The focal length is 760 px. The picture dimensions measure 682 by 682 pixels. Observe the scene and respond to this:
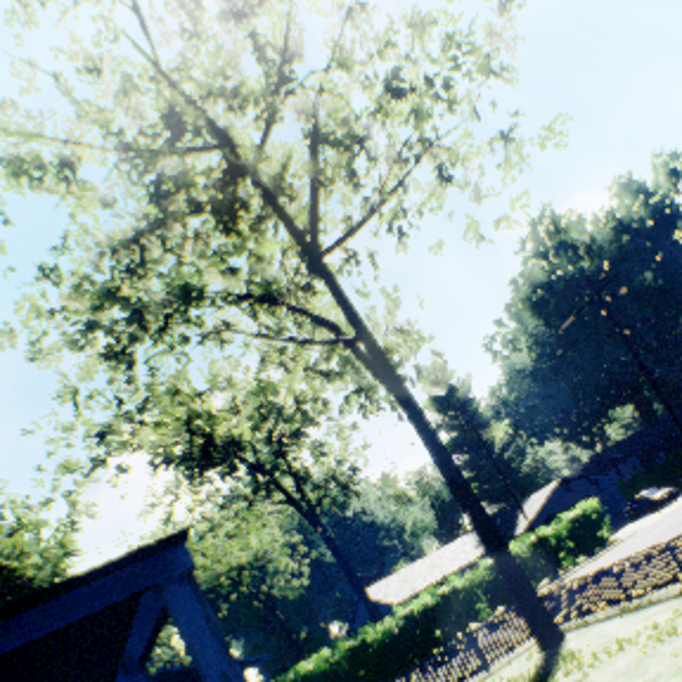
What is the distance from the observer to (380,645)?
37.9 metres

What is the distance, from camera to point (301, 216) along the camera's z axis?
77.8ft

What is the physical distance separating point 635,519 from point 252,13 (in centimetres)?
4589

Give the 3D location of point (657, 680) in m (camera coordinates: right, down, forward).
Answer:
(5.26, 5.67, 11.33)

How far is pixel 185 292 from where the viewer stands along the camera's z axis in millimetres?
24573

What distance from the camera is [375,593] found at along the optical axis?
57.4 m

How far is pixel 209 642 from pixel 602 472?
72.5m

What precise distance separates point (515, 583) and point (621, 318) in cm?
5752

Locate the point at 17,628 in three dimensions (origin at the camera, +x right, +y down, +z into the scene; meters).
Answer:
(-2.08, 1.91, 5.07)

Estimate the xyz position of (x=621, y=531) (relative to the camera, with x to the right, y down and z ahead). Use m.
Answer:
(19.79, 13.46, 49.78)

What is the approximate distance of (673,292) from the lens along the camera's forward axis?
234ft

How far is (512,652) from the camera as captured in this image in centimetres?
2301

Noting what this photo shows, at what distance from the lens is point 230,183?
19.9m

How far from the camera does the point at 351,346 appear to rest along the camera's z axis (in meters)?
24.5

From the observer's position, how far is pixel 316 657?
163 ft
